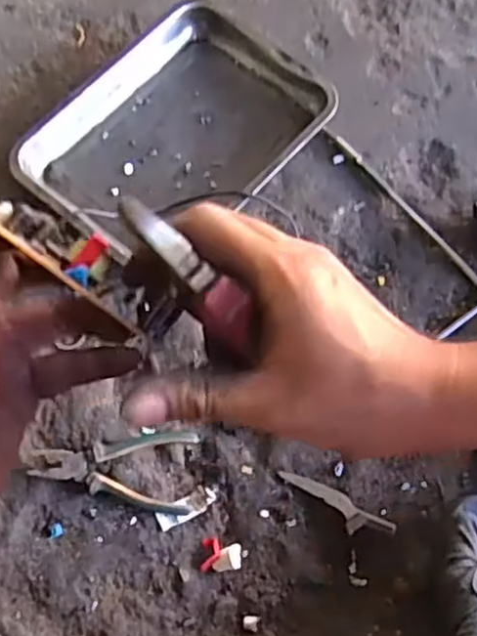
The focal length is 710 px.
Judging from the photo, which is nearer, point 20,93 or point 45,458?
point 45,458

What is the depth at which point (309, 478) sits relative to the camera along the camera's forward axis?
0.76 meters

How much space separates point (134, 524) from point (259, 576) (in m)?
0.14

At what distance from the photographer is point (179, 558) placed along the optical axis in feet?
2.44

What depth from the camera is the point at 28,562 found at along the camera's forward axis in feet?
2.44

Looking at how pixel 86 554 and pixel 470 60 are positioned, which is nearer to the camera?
pixel 86 554

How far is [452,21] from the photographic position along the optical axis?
983mm

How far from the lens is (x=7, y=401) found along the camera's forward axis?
0.34 metres

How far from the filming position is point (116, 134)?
93.2cm

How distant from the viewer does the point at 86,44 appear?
3.297 feet

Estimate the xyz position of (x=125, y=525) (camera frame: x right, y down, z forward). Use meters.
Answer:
(-0.119, 0.222, 0.757)

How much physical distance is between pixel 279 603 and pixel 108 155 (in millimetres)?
576

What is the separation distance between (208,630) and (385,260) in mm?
465

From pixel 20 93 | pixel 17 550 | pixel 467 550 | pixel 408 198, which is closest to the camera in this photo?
pixel 467 550

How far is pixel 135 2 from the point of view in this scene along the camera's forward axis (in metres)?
1.02

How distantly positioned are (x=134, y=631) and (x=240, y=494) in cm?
17.4

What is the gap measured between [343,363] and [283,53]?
2.427ft

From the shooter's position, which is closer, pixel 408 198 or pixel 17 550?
pixel 17 550

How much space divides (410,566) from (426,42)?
0.69 metres

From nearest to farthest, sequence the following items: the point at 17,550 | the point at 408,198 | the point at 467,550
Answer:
the point at 467,550 < the point at 17,550 < the point at 408,198

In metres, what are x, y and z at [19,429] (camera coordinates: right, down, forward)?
(-0.104, 0.054, 0.345)

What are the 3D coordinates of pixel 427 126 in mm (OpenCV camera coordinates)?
(246, -246, 918)

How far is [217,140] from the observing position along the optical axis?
0.92 meters
